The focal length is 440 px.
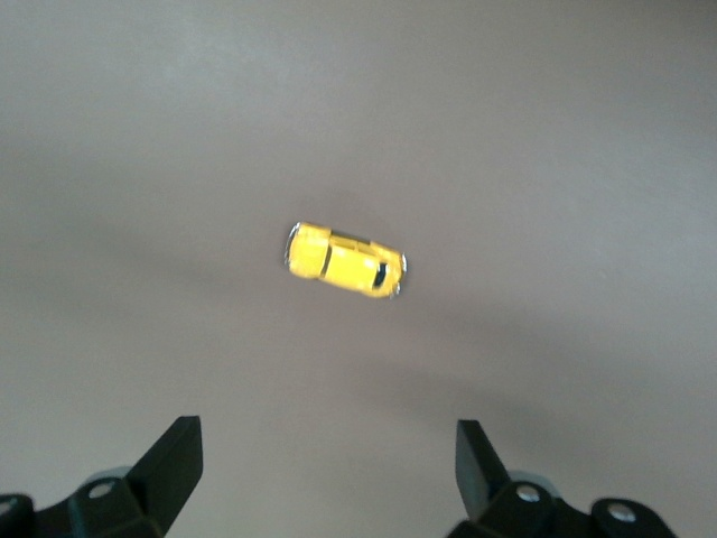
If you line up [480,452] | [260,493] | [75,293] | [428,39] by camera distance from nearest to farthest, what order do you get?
[480,452] → [428,39] → [75,293] → [260,493]

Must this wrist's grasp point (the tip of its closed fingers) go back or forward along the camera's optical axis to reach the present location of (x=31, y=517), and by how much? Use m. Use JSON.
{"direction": "back", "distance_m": 0.062}

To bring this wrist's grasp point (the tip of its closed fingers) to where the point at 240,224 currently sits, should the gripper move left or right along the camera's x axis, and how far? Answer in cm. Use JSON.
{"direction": "left", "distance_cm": 10.6}

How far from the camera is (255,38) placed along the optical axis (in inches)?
15.05

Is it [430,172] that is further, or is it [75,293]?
[75,293]

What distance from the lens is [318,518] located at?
475mm

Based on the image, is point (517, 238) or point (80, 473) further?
point (80, 473)

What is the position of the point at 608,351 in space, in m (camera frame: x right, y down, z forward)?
(0.243, 0.079, 0.422)

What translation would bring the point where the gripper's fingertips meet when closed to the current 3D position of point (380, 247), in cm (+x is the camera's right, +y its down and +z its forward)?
(2.9, -8.2, 24.2)

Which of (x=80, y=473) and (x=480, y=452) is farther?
(x=80, y=473)

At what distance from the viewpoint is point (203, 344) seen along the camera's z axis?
0.442 m

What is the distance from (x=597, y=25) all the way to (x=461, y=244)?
0.219 metres

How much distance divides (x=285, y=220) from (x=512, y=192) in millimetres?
214

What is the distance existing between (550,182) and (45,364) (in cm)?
54.3

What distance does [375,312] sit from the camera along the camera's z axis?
0.427 m

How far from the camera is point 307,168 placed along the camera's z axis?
0.403m

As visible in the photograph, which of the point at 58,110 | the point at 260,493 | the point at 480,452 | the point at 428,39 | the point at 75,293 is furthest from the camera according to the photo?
the point at 260,493

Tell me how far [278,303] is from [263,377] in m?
0.081

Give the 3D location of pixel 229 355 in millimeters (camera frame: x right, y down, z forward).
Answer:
(-135, 87, 443)

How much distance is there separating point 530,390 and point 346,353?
0.618 feet

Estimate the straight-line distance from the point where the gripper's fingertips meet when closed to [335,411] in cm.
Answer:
29.9

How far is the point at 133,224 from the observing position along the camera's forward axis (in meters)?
0.421

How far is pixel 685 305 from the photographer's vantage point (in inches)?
16.10

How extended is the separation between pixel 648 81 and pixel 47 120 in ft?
1.794

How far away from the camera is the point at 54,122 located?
40.5cm

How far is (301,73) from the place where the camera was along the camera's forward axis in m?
0.386

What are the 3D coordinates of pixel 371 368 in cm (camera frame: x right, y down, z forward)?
(1.0, 9.8, 43.8)
